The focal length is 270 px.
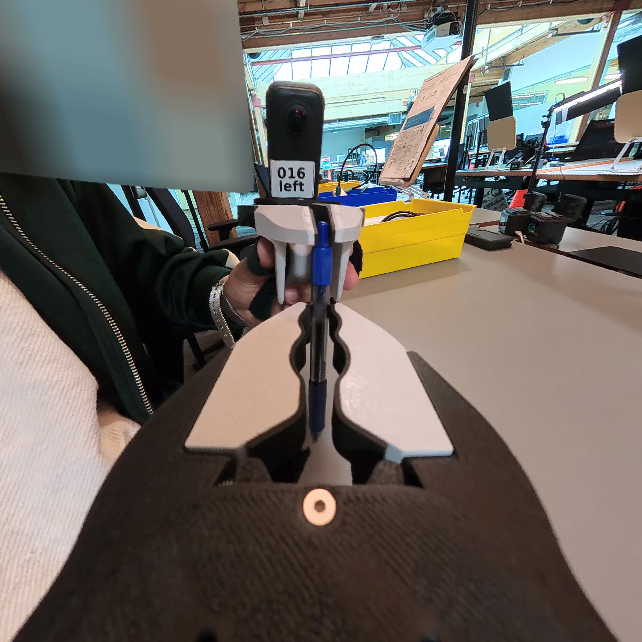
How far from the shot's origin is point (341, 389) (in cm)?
8.1

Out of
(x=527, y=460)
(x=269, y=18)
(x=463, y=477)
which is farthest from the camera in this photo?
(x=269, y=18)

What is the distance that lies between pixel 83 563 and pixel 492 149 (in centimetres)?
322.0

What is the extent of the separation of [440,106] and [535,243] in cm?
77.8

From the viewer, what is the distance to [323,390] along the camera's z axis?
16.1cm

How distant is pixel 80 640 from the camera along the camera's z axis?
0.119 feet

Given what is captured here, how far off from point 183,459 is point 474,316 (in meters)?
0.40

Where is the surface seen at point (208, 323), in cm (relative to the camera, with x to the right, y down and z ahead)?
(-14.9, 0.3, 35.7)

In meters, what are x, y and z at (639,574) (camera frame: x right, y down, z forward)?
(0.166, 0.132, 0.141)

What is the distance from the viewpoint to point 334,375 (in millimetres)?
298

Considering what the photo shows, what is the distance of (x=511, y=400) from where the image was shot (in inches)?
9.61

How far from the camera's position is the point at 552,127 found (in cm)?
174.2

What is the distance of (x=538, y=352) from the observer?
0.29 m

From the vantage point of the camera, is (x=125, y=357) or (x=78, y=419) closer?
(x=78, y=419)

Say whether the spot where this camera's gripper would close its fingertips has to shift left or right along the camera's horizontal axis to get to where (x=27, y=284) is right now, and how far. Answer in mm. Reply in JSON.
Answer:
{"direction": "left", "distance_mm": 199}

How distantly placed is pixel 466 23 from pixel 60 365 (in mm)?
1892

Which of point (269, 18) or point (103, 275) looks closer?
point (103, 275)

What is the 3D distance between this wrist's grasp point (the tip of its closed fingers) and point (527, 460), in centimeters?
19.3

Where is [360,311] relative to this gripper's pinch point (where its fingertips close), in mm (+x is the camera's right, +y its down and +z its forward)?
(63, -7, 275)

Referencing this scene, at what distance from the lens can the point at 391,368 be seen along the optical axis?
8.9cm

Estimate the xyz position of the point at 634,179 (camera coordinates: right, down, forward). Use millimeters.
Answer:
(1568, -709, 1349)

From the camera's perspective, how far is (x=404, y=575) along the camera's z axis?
4.3 centimetres

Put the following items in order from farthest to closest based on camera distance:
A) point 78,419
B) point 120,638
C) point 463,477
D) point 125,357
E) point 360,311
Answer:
point 360,311, point 125,357, point 78,419, point 463,477, point 120,638

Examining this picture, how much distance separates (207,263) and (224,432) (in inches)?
13.17

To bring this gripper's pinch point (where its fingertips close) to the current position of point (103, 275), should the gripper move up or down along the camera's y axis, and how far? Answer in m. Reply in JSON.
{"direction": "up", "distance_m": 0.035}

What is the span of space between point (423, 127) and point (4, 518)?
4.712 feet

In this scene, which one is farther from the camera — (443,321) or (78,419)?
(443,321)
